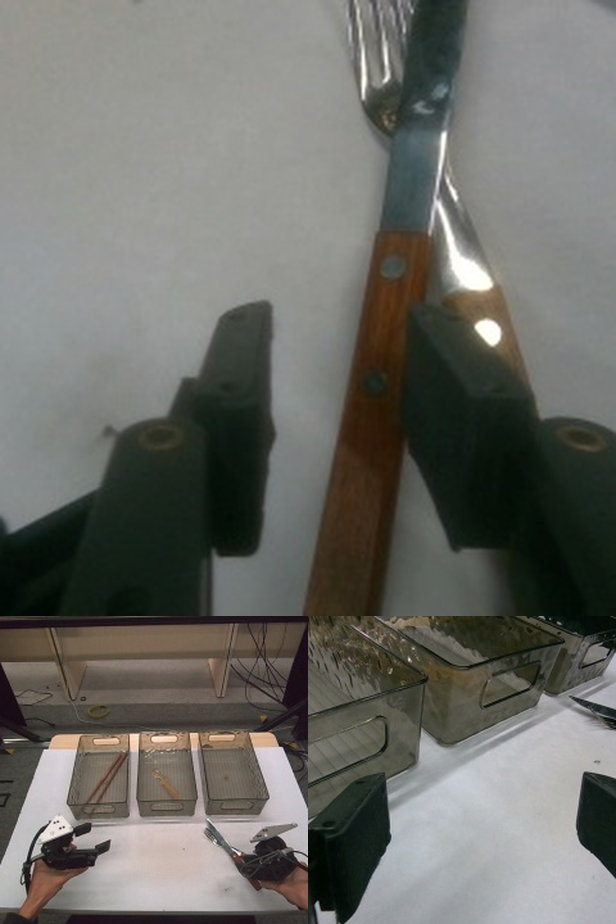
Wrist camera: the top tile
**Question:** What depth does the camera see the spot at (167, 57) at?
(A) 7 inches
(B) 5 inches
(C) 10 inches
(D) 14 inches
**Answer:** A

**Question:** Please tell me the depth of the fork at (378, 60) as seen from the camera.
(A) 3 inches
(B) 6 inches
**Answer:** B

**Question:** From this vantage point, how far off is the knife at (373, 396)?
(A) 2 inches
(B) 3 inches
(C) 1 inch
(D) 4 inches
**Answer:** D

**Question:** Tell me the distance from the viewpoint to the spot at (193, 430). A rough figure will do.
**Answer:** 3 inches

